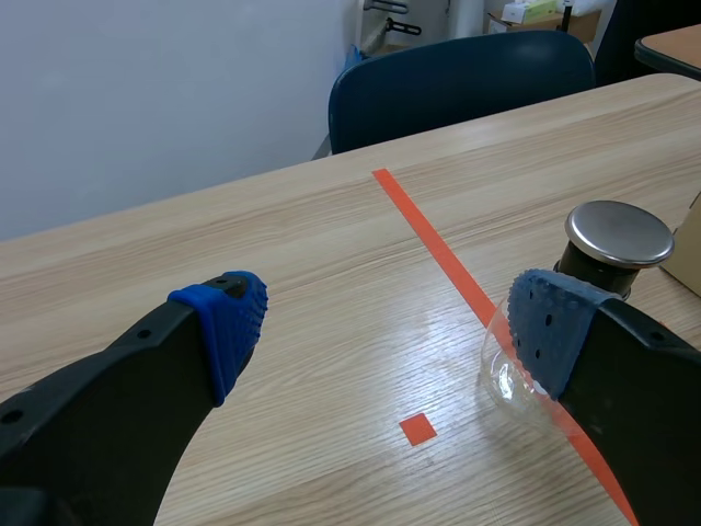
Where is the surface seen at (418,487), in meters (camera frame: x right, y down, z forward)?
(0.042, 0.140, 0.278)

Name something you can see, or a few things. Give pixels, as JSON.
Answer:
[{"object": "electroscope", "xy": [597, 286]}]

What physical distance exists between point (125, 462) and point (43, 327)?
1.346ft

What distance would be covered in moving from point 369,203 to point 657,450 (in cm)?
43.1

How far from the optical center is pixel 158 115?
893mm

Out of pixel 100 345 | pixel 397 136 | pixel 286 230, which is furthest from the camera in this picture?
pixel 397 136

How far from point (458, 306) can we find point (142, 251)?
33.8cm

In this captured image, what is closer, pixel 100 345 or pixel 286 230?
pixel 100 345

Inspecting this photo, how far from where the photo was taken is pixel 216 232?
1.572 ft

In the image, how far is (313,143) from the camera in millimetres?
1610

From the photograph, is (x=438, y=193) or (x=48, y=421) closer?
(x=48, y=421)

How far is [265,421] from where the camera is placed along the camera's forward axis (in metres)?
0.319

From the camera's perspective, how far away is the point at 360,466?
290mm

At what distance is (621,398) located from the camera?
0.285 feet

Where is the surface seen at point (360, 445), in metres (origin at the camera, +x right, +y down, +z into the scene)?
(0.005, 0.121, 0.300)

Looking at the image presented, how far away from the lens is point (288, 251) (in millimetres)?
447

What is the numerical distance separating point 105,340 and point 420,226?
12.65 inches

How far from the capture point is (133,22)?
807mm
